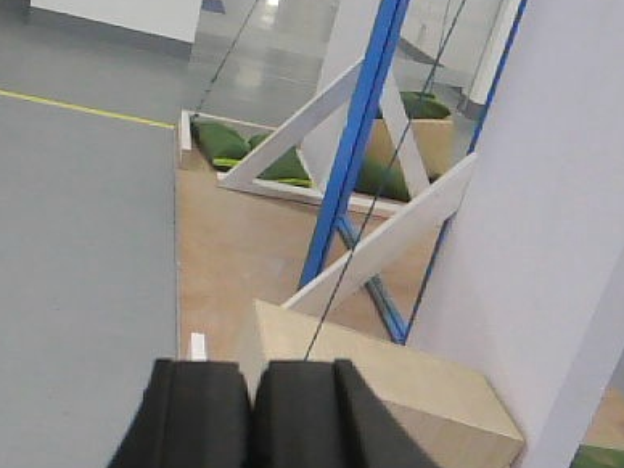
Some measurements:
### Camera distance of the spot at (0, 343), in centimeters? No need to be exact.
169 cm

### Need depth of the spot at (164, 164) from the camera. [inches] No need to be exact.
118 in

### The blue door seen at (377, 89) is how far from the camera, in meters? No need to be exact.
1.82 m

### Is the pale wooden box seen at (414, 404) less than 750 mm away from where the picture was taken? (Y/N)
N

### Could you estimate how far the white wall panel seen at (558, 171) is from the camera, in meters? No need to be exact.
1.46 m

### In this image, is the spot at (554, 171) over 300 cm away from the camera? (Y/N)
N

